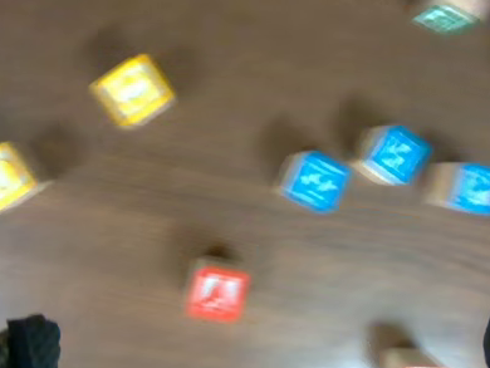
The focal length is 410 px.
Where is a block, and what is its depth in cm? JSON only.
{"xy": [135, 94], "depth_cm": 23.7}
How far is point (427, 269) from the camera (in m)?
0.309
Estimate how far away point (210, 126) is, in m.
0.275
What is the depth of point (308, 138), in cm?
28.7
